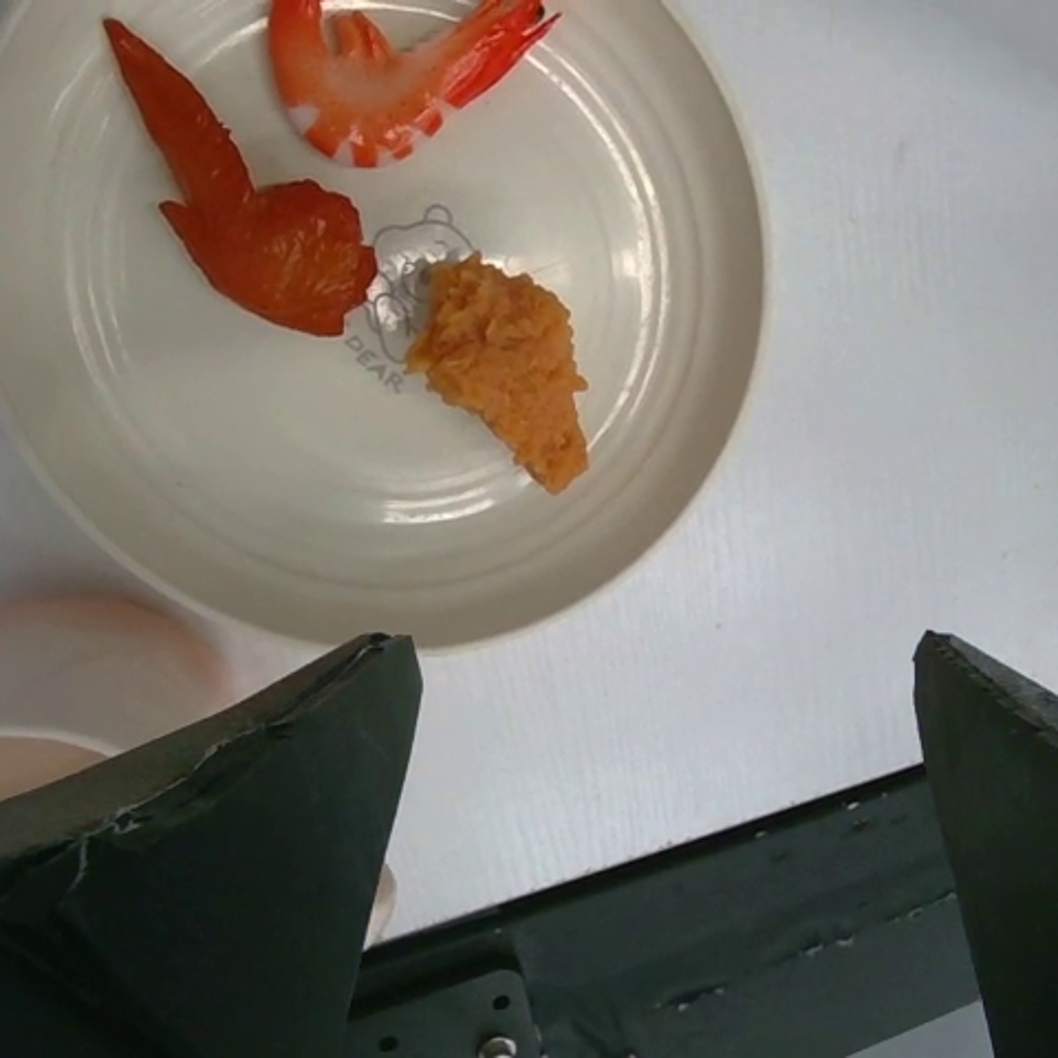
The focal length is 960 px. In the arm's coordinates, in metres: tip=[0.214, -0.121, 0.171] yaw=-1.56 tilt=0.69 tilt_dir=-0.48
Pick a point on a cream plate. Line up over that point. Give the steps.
Cream plate: pixel (265, 468)
Spot straight below the gripper: (482, 472)
Error right in the image ≈ -0.060 m
Error up in the image ≈ 0.006 m
Image right, in the arm's axes = (cos(yaw), sin(yaw)) = (cos(-1.56), sin(-1.56)) = (0.011, -1.000)
Image up, in the arm's axes = (-sin(yaw), cos(yaw)) = (1.000, 0.011)
Move = error right × image right + error up × image up = -0.060 × (0.011, -1.000) + 0.006 × (1.000, 0.011) = (0.005, 0.060) m
New position = tip + move = (0.214, -0.121) + (0.005, 0.060) = (0.219, -0.061) m
Length of the move = √(0.005² + 0.060²) = 0.060 m
Lined up before the move (within 0.02 m)? 0.060 ≥ 0.02, so no
